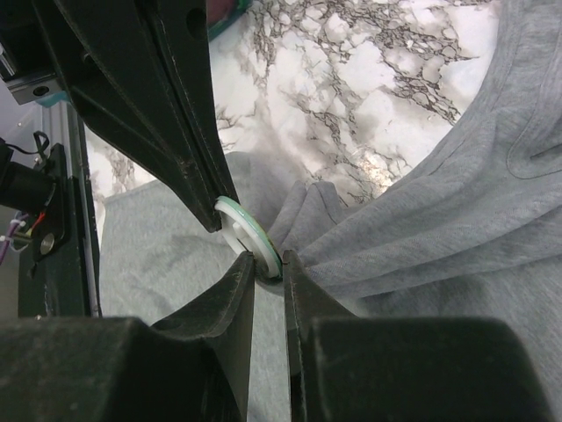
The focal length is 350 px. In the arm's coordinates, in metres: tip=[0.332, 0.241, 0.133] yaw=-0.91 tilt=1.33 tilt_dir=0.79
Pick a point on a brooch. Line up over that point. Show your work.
Brooch: pixel (245, 230)
Spot straight below the gripper: (269, 258)
Offset right in the image ≈ 0.001 m
Offset up in the image ≈ 0.006 m
Image right, in the arm's axes = (cos(yaw), sin(yaw)) = (cos(-0.91), sin(-0.91)) = (0.614, -0.790)
Image up, in the arm's axes = (-sin(yaw), cos(yaw)) = (0.790, 0.614)
Move = offset right · image right + offset up · image up = 0.001 · (0.614, -0.790) + 0.006 · (0.790, 0.614) = (0.005, 0.003) m
Goal = tip + move = (0.332, 0.241) + (0.005, 0.003) = (0.337, 0.244) m
Distance to move = √(0.005² + 0.003²) = 0.006 m
Lined up before moving (within 0.02 m)? 0.006 < 0.02, so yes
